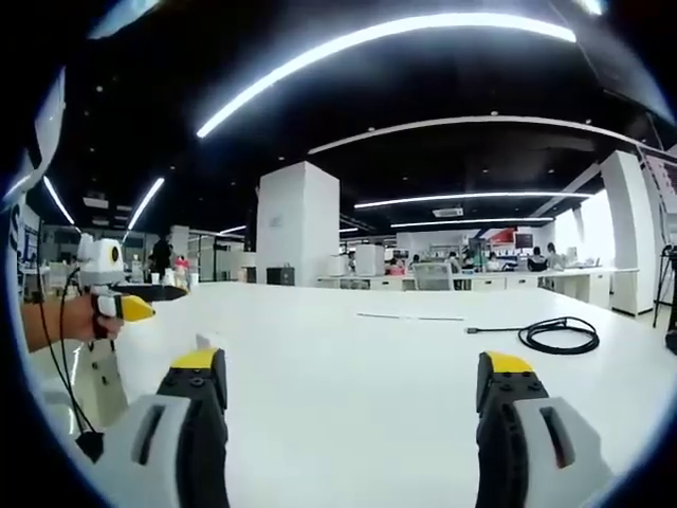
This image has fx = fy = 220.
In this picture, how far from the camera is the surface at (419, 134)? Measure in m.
2.8 metres from the camera.
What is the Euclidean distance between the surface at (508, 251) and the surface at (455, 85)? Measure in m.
Straight line: 4.9 metres.
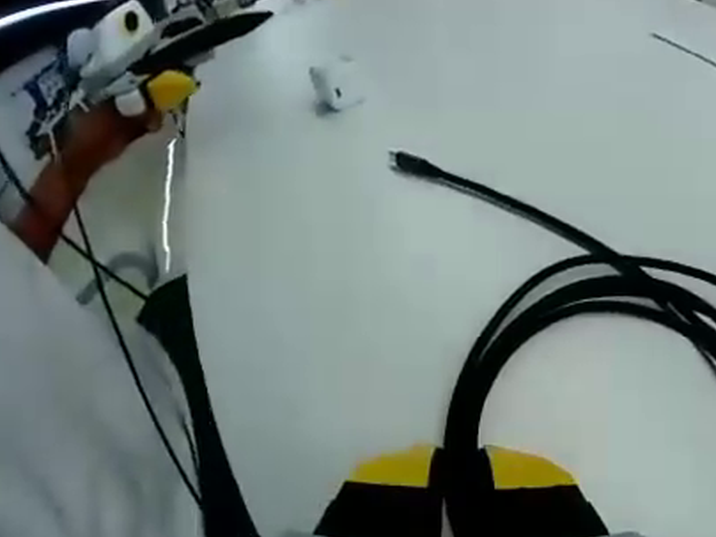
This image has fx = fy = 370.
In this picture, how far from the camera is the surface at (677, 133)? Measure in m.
0.2 metres from the camera.
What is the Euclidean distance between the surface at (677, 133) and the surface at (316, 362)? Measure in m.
Straight line: 0.3 metres.
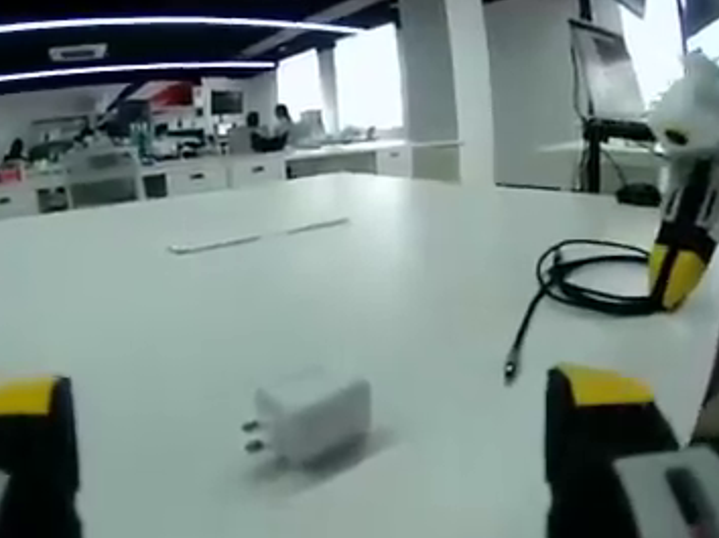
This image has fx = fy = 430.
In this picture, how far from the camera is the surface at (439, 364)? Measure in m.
0.3 metres from the camera.
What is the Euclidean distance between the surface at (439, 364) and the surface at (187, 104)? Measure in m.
Straight line: 6.5 metres.
